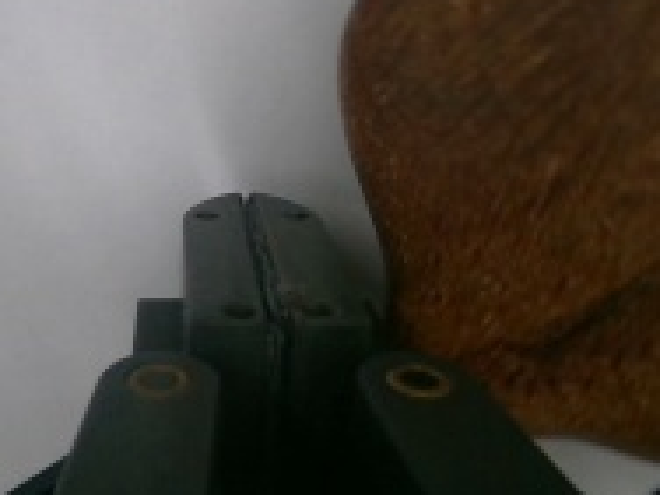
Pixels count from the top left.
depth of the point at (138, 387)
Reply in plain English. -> Roughly 7.0 centimetres from the viewpoint.
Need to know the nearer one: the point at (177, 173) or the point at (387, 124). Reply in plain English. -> Should be the point at (387, 124).
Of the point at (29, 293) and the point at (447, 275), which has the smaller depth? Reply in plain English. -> The point at (447, 275) is nearer.
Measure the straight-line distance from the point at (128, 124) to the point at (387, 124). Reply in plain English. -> That's roughly 4.6 centimetres.
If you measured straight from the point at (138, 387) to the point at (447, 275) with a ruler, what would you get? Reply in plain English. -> Somewhere around 4.1 centimetres.
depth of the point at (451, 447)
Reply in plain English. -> Roughly 6.7 centimetres from the viewpoint.
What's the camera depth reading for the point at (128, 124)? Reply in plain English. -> About 11.8 centimetres.
